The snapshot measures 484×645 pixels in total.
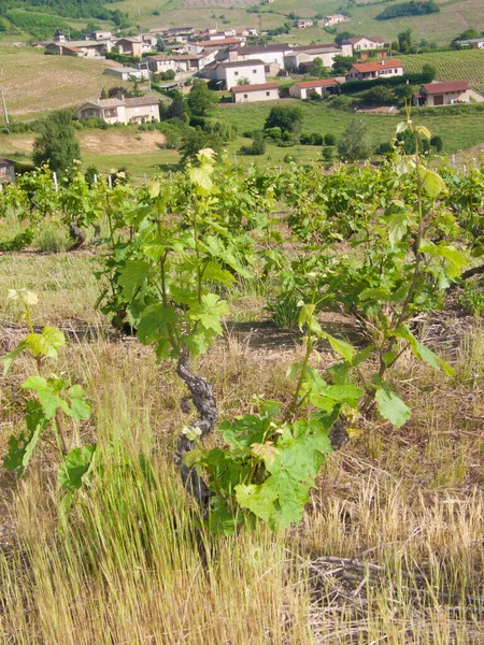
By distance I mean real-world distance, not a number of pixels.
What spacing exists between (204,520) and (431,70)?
76.1 m

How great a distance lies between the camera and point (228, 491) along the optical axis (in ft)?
7.68

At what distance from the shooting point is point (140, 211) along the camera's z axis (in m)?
2.70

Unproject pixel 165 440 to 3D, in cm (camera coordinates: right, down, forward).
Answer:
(-34, 52, 318)

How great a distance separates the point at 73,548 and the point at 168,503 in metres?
0.38

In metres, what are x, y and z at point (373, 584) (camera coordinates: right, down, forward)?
(0.42, 0.84, 2.29)

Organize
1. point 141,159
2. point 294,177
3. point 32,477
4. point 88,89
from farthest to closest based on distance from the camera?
point 88,89 → point 141,159 → point 294,177 → point 32,477

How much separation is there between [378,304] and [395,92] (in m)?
68.8

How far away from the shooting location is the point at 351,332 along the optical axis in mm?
4578

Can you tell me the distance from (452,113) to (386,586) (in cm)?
6068

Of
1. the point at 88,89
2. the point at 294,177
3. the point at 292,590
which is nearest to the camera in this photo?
the point at 292,590

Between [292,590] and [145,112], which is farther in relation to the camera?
[145,112]

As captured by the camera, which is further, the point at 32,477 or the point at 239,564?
the point at 32,477

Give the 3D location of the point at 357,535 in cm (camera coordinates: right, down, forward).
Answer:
(41, 75, 252)

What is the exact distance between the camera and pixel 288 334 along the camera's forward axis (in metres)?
4.68

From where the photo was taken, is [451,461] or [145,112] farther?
[145,112]

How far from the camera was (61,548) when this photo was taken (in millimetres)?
2438

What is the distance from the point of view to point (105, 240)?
16.8 ft

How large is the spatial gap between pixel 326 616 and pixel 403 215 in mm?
1321

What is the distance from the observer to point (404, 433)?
130 inches

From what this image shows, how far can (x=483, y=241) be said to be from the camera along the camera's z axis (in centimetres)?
503

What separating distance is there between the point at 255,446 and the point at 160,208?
3.06 feet

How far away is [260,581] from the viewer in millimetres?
2188
